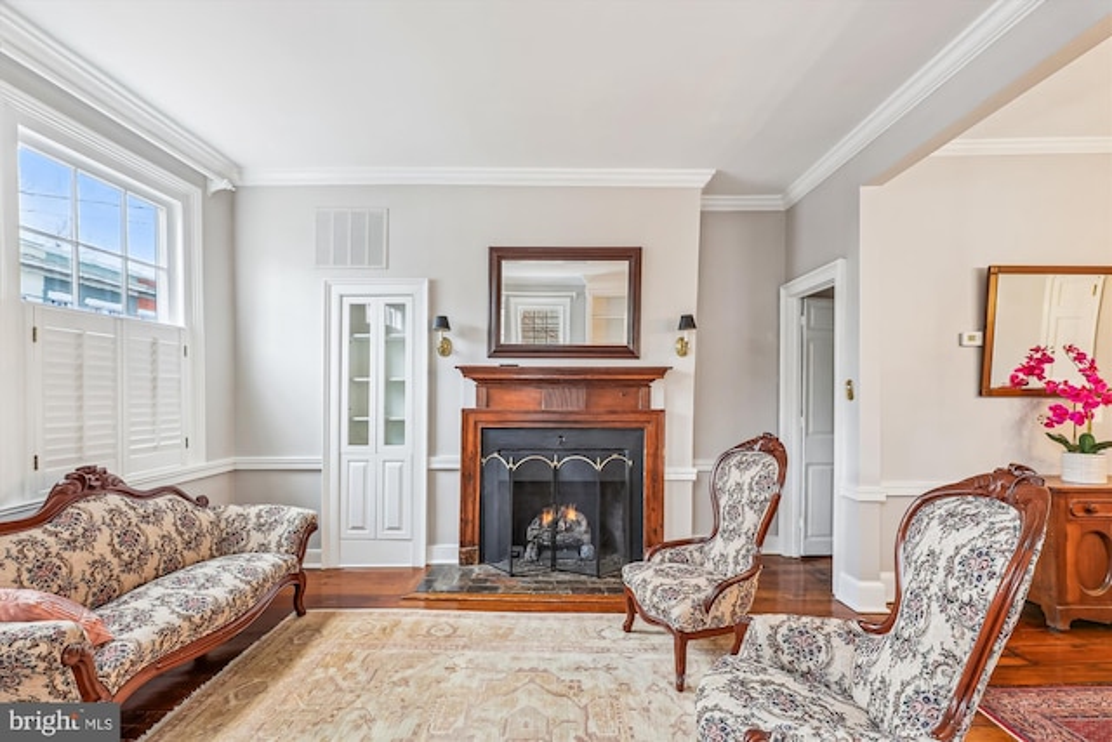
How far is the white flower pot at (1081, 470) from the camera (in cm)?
326.8
